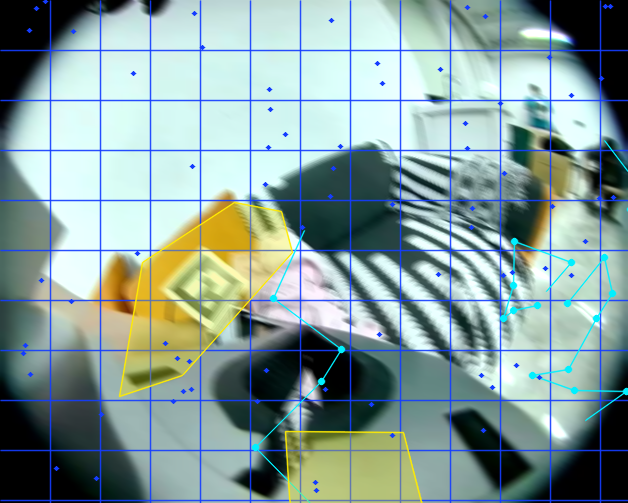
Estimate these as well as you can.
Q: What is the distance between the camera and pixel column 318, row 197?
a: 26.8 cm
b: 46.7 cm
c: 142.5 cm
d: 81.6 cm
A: b
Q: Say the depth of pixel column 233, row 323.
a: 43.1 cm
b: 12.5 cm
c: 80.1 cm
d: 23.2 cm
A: b
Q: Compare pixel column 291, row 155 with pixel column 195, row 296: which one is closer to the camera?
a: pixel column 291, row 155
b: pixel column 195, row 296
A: b
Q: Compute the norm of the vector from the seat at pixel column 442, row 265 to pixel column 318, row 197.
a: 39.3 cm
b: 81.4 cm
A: a
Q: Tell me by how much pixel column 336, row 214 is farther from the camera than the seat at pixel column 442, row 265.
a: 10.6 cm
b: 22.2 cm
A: b
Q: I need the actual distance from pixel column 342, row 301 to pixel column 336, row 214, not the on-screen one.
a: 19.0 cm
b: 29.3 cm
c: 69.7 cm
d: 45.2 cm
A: b
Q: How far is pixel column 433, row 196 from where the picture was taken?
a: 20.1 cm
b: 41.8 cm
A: b
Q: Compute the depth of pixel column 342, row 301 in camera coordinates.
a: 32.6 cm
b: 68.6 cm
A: a
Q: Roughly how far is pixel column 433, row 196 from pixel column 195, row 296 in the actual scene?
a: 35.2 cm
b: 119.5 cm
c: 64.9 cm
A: c
